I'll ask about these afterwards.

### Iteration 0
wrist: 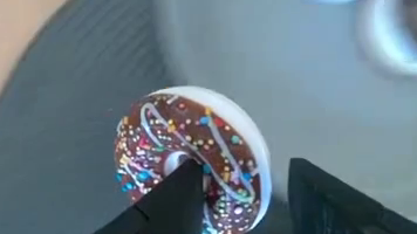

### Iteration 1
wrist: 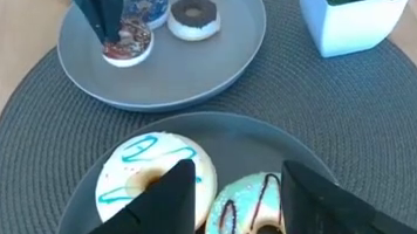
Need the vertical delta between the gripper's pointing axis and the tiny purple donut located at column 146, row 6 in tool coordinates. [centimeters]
3 centimetres up
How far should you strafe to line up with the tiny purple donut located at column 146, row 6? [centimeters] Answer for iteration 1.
7 centimetres to the left
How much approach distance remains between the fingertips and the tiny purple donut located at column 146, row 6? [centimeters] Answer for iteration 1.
29 centimetres
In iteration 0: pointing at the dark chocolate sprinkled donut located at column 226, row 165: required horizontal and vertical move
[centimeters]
1 centimetre to the left, 1 centimetre up
